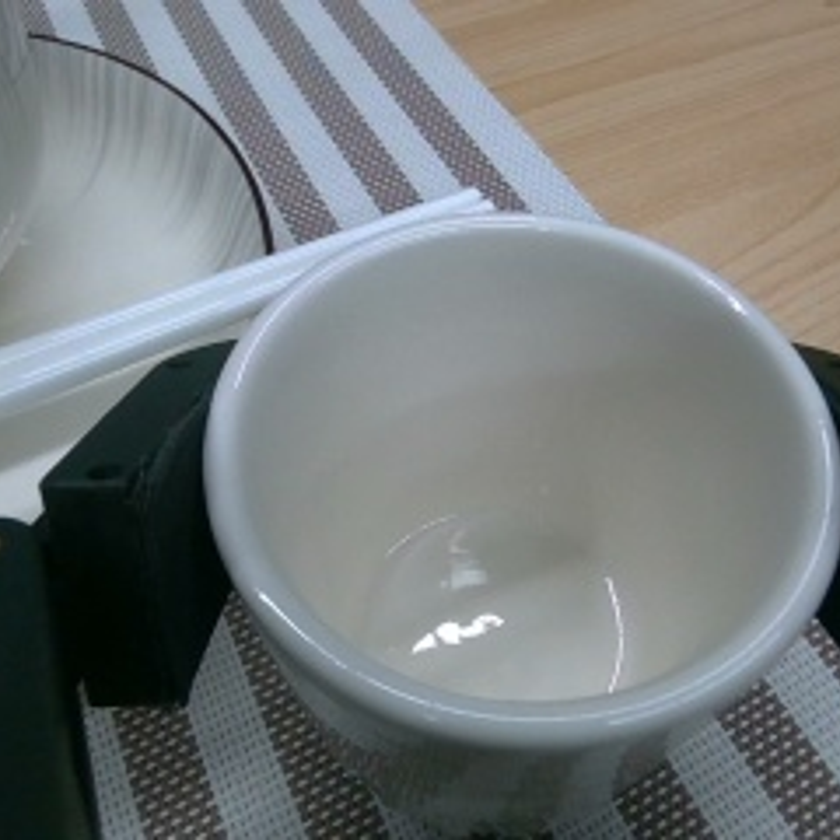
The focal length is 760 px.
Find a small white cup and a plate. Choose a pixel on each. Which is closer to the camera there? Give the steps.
Small white cup: pixel (523, 463), depth ≈ 12.4 cm
Plate: pixel (148, 218), depth ≈ 17.4 cm
Compare the depths: 12.4 < 17.4
Answer: small white cup
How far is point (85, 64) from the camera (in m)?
0.17
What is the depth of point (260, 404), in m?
0.09
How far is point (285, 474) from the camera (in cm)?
9.5
